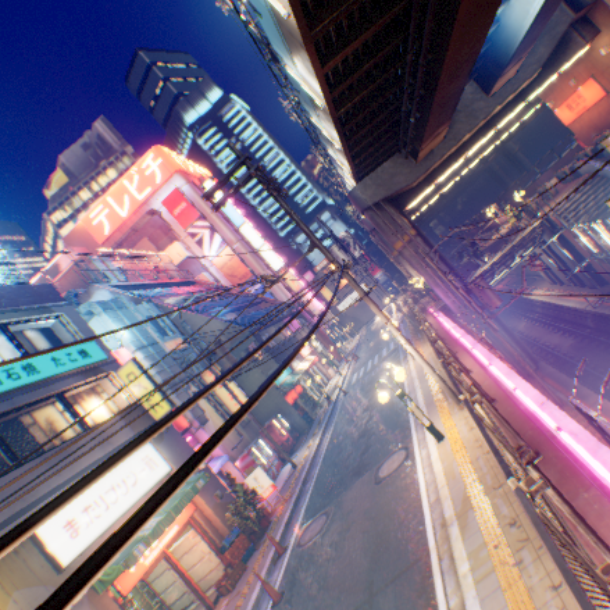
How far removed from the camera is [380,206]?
2647 centimetres

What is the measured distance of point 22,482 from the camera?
1213 centimetres

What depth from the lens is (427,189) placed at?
2734 centimetres

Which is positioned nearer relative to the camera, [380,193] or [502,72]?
[502,72]

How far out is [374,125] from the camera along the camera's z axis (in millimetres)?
19819

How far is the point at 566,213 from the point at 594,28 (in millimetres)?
10780

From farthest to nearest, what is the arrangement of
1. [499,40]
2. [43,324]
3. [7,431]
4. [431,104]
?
[499,40], [43,324], [431,104], [7,431]

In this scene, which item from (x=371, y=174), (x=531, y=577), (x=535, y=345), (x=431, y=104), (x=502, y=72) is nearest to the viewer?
(x=531, y=577)

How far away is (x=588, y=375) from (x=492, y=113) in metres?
15.6

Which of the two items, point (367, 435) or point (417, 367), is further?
point (417, 367)

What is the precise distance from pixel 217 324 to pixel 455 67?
69.3ft

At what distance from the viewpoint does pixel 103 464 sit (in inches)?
56.5

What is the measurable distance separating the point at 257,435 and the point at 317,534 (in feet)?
46.1

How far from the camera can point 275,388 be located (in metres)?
29.5

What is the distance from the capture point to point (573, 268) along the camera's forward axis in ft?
87.1

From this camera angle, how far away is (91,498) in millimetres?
13454

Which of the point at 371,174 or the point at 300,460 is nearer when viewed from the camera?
the point at 300,460

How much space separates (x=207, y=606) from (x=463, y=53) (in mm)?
19131

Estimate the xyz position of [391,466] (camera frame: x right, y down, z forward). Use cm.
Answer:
(265, 479, 1340)

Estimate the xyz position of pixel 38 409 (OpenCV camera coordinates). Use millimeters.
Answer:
(-8304, 3223, 14901)

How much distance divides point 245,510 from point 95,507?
19.3 feet

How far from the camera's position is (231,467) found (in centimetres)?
2324

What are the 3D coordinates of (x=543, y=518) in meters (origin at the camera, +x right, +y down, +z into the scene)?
(1.91, 1.69, 3.47)
